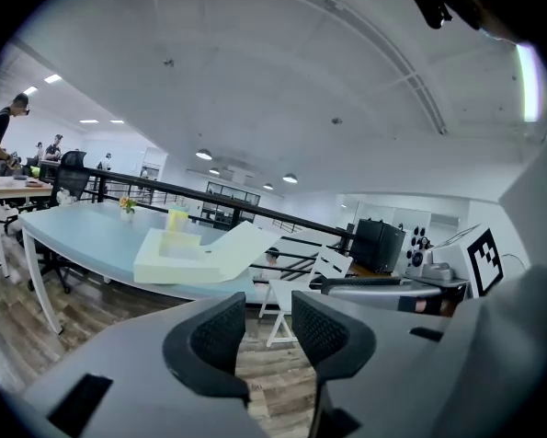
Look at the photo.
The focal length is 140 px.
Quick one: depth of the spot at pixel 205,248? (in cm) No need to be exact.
62 centimeters.

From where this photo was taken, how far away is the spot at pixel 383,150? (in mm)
2822 millimeters.

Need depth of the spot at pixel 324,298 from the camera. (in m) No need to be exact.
0.09 meters.

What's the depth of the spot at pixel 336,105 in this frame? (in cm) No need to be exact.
233 centimeters.

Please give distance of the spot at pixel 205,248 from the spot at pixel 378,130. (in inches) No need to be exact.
154 inches.

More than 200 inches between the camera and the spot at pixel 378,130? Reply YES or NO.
NO.

